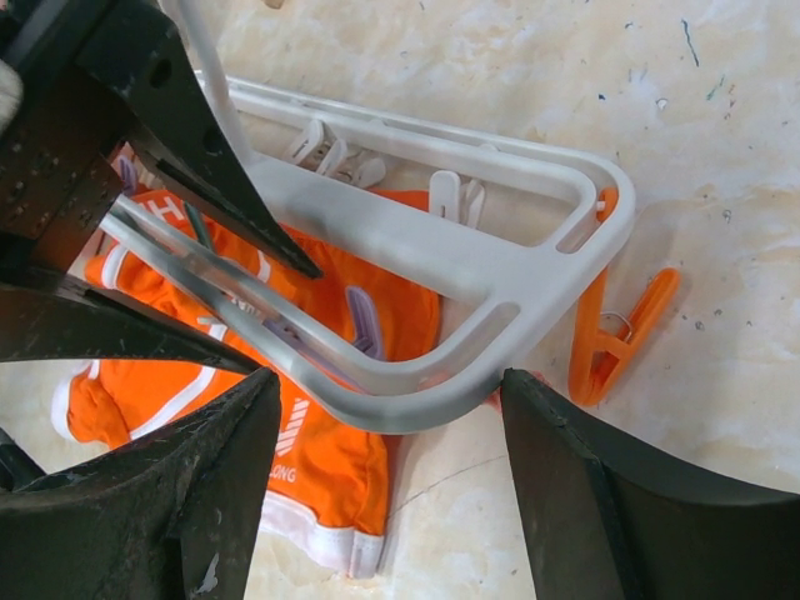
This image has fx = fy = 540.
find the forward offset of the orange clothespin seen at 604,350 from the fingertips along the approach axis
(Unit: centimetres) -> It's 3.5cm.
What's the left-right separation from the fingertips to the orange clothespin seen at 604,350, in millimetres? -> Looks like 77mm to the right.
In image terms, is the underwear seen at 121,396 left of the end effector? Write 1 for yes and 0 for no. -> 1
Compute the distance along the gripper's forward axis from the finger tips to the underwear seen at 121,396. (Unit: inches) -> Still 3.5in.
